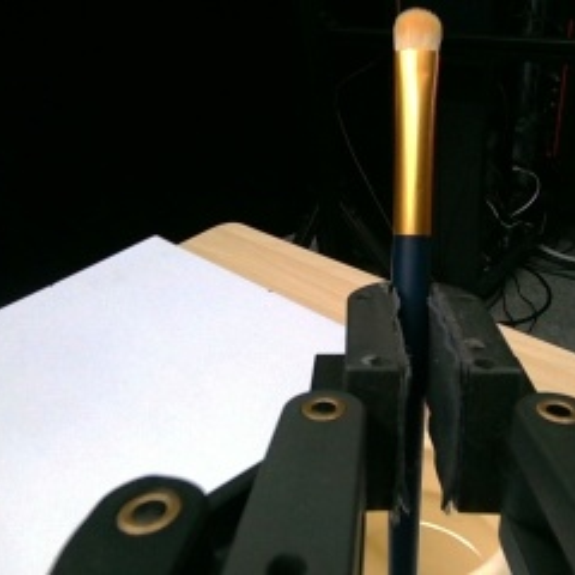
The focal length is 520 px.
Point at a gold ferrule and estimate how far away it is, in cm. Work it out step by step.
Position in the image: (413, 61)
Opposite edges: (413, 233), (417, 51)
Size in pixels = √((417 - 413)² + (233 - 51)²) = 182 px
True size ≈ 2.8 cm
Distance = focal length · true size / size in pixels = 520 · 2.8 / 182 = 8.0 cm
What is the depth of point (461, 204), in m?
1.413
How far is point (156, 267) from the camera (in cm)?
54.0
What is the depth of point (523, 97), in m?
1.524
